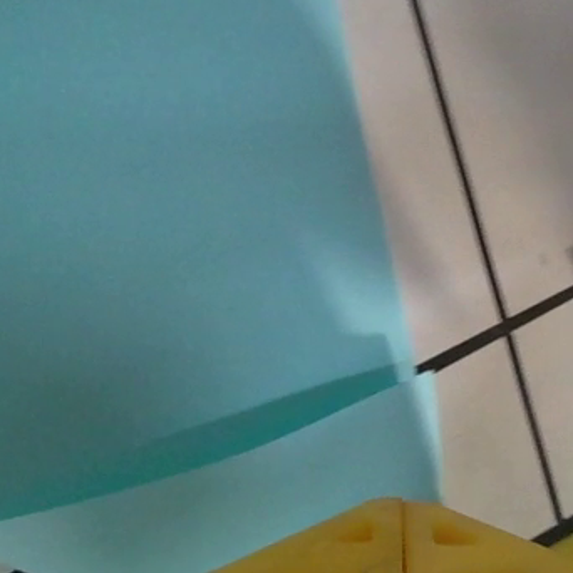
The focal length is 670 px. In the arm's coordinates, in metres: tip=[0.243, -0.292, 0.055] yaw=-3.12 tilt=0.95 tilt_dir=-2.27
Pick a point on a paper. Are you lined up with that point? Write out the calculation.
Paper: at (126, 265)
Going straight down, the gripper lands at: (237, 508)
Gap right in the image: about -0.025 m
Gap up in the image: about 0.044 m
Image right, in the arm's axes = (cos(yaw), sin(yaw)) = (cos(-3.12), sin(-3.12)) = (-1.000, -0.022)
Image up, in the arm's axes = (-sin(yaw), cos(yaw)) = (0.022, -1.000)
Move = gap right * image right + gap up * image up = -0.025 * (-1.000, -0.022) + 0.044 * (0.022, -1.000) = (0.026, -0.043) m
Goal = tip + move = (0.243, -0.292) + (0.026, -0.043) = (0.269, -0.335) m
Length of the move = sqrt(0.026^2 + (-0.043)^2) = 0.050 m
Lined up (within 0.02 m)? 0.050 >= 0.02, so no
